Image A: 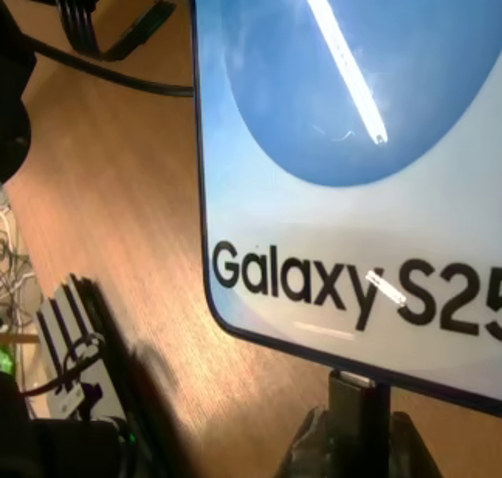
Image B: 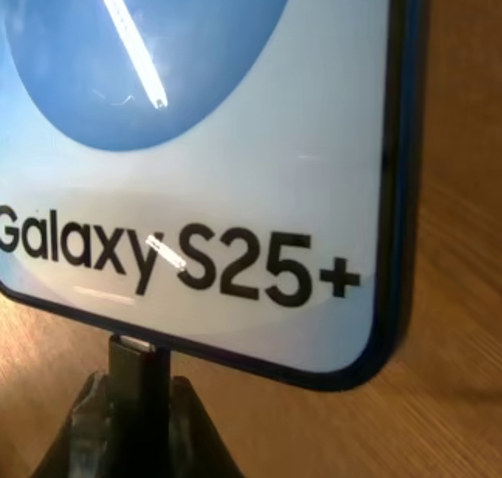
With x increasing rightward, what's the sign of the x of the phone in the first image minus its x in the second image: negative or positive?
Positive.
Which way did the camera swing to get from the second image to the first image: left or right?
Left.
